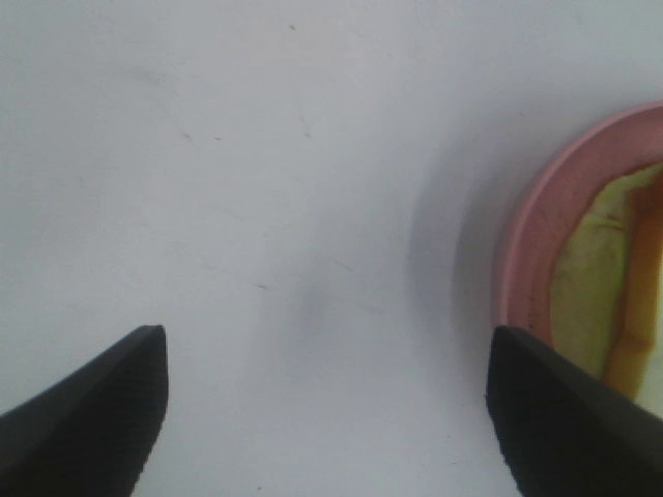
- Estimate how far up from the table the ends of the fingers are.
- 14.7 cm.
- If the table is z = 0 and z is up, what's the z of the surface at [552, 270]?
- 1.6 cm.
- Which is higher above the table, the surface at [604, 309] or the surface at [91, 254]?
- The surface at [604, 309].
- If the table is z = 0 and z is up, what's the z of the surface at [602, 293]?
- 3.0 cm.
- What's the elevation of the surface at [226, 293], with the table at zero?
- 0.0 cm.
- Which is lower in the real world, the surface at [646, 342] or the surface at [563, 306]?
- The surface at [563, 306].
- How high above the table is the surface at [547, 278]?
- 1.5 cm.
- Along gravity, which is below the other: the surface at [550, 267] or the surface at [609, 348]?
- The surface at [550, 267].
